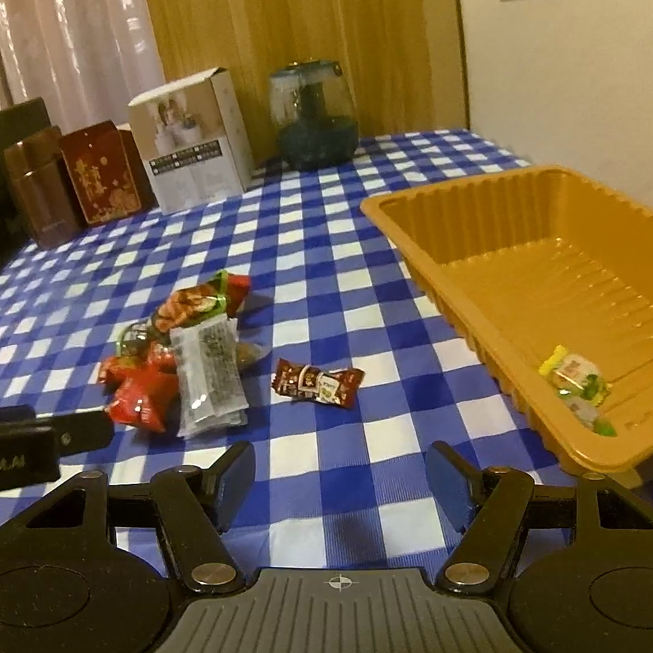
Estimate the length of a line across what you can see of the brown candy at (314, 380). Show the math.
Actual size ≈ 5.1 cm
Opposite edges: (275, 373), (357, 389)
Apparent size = √((357 - 275)² + (389 - 373)²) = 84 px
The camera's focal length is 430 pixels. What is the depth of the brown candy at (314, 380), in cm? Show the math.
Distance = focal length · actual size / apparent size = 430 · 5.1 / 84 = 26.1 cm
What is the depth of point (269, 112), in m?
0.636
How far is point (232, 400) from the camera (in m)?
0.249
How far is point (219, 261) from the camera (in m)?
0.434
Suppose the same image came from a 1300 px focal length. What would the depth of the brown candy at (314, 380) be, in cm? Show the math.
Distance = focal length · actual size / apparent size = 1300 · 5.1 / 84 = 78.9 cm
